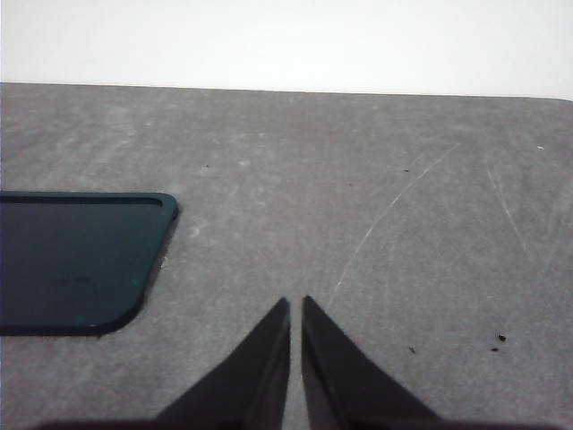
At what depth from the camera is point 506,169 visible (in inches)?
18.65

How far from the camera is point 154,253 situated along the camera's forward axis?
0.312m

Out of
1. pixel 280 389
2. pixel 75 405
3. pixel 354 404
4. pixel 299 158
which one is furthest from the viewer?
pixel 299 158

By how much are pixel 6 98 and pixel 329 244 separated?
0.578m

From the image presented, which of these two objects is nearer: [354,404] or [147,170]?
[354,404]

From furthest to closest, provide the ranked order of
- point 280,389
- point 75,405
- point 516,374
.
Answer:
point 516,374, point 75,405, point 280,389

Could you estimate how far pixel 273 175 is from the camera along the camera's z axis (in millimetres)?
443

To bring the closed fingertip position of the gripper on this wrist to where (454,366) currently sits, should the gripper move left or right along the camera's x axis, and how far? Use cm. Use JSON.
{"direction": "right", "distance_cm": 9.6}

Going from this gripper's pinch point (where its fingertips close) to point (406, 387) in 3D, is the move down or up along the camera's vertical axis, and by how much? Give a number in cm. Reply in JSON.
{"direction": "down", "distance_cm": 7.0}

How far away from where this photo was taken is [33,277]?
28.9cm

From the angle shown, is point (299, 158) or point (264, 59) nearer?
point (299, 158)

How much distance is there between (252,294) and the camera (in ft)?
0.946

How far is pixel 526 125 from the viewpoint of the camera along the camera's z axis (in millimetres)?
596

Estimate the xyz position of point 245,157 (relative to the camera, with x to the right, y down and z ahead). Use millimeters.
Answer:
(-57, -67, 478)

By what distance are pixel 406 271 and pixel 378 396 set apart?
0.835 feet

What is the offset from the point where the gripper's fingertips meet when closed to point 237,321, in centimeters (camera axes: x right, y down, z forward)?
(-3.8, 4.2, 14.5)

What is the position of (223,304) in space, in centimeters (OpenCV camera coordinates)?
(-4.9, 6.3, 28.0)

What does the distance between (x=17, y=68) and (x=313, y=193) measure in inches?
22.99

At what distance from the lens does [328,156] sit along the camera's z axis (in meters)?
0.488

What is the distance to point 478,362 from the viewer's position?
0.248m

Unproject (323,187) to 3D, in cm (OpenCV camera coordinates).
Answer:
(3.1, -2.8, 42.4)

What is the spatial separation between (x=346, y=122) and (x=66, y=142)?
36.5 centimetres

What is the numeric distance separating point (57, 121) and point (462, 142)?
1.776 feet

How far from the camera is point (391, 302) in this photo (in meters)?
0.288

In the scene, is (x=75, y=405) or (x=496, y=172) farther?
(x=496, y=172)

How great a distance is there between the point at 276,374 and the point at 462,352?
0.201 metres

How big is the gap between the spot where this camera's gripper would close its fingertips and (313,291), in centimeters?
17.3
